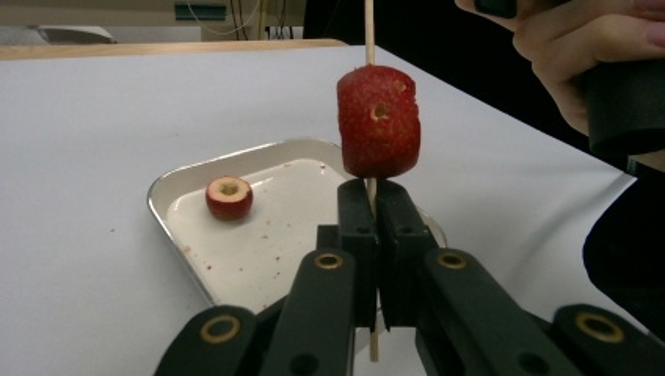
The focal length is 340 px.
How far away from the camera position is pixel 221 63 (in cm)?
42.1

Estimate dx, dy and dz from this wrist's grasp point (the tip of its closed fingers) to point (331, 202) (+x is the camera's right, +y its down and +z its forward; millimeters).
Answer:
(-10, 3, 139)

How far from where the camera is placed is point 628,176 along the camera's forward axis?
0.404m

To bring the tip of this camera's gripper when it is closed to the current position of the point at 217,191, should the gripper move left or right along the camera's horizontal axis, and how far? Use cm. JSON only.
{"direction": "left", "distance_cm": 8.1}

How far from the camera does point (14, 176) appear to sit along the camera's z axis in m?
0.215

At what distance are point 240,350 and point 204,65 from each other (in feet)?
1.368

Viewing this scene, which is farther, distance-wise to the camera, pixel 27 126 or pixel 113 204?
pixel 27 126

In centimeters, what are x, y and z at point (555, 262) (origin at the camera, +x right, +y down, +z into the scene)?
(17.0, 5.7, 25.7)

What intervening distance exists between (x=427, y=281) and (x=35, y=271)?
0.651 feet

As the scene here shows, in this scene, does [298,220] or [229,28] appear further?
[229,28]

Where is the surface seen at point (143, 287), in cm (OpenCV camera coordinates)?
(-9.8, 5.1, 17.5)

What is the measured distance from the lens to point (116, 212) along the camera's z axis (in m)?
0.208

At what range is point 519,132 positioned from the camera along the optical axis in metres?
0.447

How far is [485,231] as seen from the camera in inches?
10.60

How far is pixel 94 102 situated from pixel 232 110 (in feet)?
0.384

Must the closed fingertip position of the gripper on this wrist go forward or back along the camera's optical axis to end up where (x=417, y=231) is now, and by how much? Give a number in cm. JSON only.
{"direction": "back", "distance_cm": 3.7}

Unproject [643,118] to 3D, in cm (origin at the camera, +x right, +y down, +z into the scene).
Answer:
(9.5, -2.1, 10.3)

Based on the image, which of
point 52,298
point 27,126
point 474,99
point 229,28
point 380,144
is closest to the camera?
point 380,144

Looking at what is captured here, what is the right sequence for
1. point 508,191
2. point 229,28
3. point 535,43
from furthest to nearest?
point 229,28 → point 508,191 → point 535,43

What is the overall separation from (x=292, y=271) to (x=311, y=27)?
1.106 metres

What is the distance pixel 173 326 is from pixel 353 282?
0.136m

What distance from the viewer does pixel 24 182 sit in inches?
8.34

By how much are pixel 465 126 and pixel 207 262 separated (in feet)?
1.162

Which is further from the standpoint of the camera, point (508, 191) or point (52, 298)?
point (508, 191)

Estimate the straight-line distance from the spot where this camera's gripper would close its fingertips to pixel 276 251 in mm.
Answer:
107

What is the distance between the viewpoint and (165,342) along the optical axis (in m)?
0.156

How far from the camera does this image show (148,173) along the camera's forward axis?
24.1 centimetres
